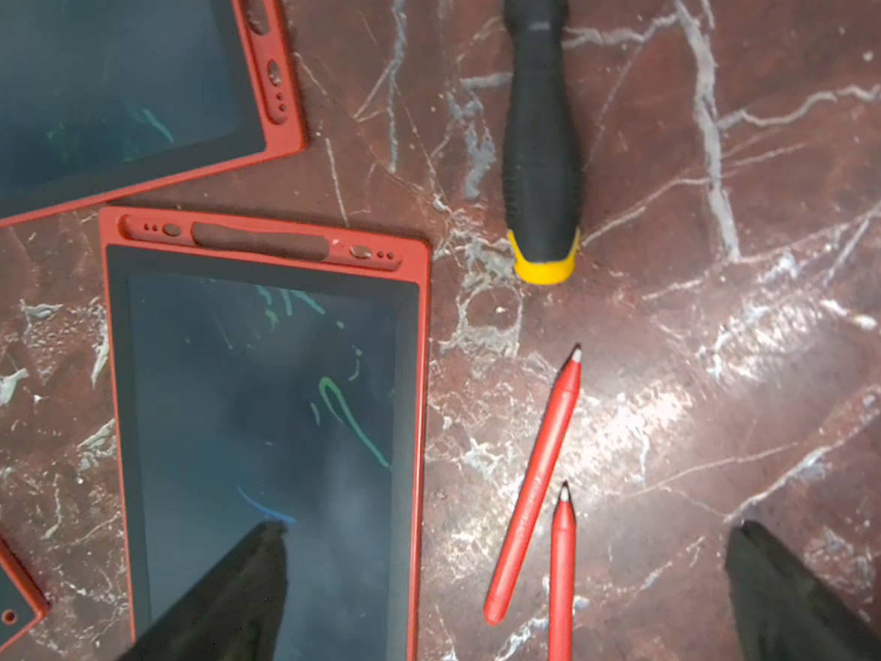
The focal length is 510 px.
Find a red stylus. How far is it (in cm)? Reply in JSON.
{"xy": [569, 383], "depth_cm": 18.8}
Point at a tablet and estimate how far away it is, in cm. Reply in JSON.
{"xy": [268, 349], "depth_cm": 20.8}
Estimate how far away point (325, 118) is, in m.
0.191
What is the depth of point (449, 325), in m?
0.196
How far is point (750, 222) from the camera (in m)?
0.169
